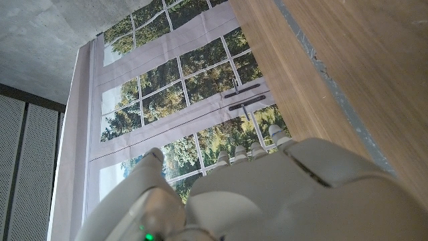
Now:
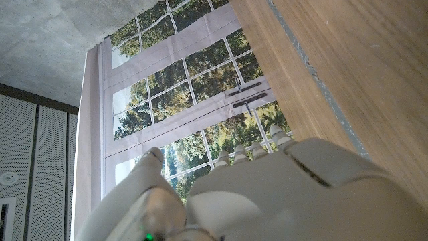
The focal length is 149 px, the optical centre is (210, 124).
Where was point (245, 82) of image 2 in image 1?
[243, 83]
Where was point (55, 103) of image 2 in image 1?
[46, 101]
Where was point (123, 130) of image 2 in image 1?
[110, 131]
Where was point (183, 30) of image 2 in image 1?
[179, 28]
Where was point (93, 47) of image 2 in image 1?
[86, 44]
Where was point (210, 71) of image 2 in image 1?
[206, 71]
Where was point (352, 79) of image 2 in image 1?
[377, 74]
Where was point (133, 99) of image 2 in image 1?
[123, 99]
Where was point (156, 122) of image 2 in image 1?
[146, 123]
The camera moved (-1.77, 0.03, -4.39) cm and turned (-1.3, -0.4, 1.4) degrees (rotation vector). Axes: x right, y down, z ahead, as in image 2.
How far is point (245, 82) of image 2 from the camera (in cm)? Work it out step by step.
Same point in image 1: (243, 83)
Lens distortion: small
Corrected for the turn = (243, 83) rotated by (1.3, 0.4, -1.4) degrees = (243, 78)
Disparity in y = 78 - 82 = -4 px, too small to triangulate
Estimated depth ~ 55.1 cm
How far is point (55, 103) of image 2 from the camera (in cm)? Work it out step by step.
Same point in image 1: (46, 101)
Lens distortion: small
Corrected for the turn = (46, 101) rotated by (1.3, 0.4, -1.4) degrees = (47, 102)
Disparity in x = 47 - 55 = -8 px, too small to triangulate
Estimated depth ~ 122.2 cm
